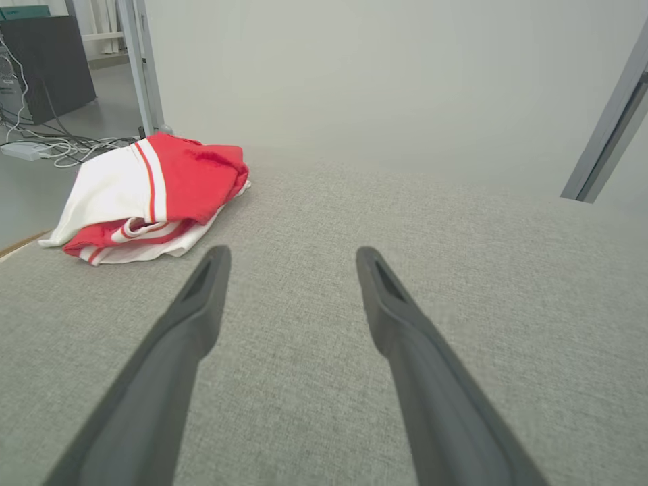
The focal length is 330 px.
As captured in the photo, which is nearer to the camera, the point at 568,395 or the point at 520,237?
the point at 568,395

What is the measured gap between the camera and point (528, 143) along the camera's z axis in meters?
0.632

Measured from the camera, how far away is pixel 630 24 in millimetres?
499

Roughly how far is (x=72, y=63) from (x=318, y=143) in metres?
1.655

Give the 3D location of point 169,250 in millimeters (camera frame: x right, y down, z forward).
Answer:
(-120, 6, 248)

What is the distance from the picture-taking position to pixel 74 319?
20.9 centimetres

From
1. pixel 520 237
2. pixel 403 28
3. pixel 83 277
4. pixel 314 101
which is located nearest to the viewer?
pixel 83 277

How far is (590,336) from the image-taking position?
21.6 cm

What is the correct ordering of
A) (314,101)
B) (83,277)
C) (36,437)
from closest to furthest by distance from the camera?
1. (36,437)
2. (83,277)
3. (314,101)

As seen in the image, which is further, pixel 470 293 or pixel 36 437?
pixel 470 293

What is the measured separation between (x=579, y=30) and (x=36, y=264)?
790 mm

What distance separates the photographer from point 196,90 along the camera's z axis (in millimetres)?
797

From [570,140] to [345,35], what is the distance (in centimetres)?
46.2

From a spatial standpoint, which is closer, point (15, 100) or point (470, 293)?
point (470, 293)

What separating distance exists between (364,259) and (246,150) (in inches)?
15.95

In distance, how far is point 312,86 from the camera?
702mm

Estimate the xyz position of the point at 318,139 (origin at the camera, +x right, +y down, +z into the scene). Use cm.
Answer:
(-1.3, -24.2, 76.2)

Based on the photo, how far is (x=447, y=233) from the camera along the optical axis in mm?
299

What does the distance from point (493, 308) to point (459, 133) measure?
527 millimetres

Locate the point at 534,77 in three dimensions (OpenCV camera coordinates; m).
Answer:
(0.367, -0.288, 0.576)

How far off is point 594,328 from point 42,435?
0.331m

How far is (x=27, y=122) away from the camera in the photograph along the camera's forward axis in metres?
1.438

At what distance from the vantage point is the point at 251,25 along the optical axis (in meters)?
0.670
